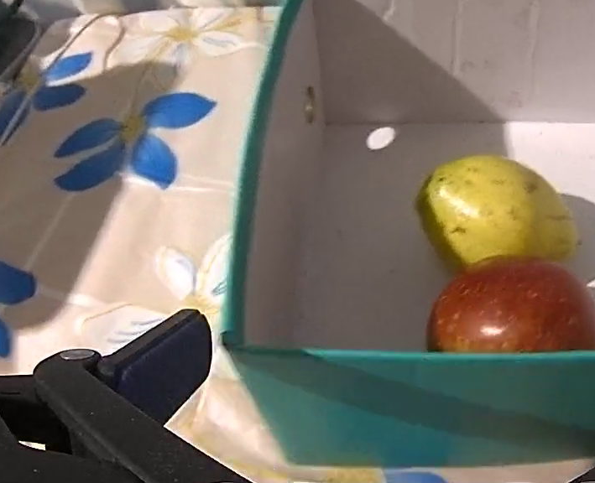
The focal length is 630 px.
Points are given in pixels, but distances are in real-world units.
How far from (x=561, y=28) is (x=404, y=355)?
224 millimetres

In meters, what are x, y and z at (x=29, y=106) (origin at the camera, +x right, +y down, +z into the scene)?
(-0.196, -0.090, 0.417)

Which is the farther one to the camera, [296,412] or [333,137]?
[333,137]

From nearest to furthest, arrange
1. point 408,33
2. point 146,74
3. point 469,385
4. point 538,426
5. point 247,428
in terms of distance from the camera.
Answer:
point 469,385
point 538,426
point 247,428
point 408,33
point 146,74

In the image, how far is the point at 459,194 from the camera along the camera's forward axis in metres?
0.25

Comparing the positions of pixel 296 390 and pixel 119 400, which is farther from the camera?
pixel 296 390

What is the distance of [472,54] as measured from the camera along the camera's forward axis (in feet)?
1.03

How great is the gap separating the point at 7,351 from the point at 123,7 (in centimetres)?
30.6

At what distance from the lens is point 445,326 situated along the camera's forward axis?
0.700ft

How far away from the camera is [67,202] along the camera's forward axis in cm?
35.5

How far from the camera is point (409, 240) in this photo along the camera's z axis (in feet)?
1.01

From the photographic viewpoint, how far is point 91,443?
80 mm

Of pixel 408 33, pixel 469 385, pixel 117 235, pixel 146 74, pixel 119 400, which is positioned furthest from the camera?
pixel 146 74

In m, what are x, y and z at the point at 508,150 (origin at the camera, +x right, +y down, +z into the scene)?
(0.118, -0.050, 0.336)

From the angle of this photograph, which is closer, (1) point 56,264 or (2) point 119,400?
(2) point 119,400

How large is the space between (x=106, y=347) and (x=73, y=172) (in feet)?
0.42

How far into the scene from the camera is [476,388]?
0.17 m

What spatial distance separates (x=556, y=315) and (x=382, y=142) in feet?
0.58

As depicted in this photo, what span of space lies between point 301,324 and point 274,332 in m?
0.06

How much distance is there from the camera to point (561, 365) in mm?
153

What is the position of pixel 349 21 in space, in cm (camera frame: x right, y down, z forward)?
(2.5, -11.2, 30.5)

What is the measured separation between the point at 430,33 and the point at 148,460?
28.2cm

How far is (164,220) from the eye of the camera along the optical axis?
0.34 metres
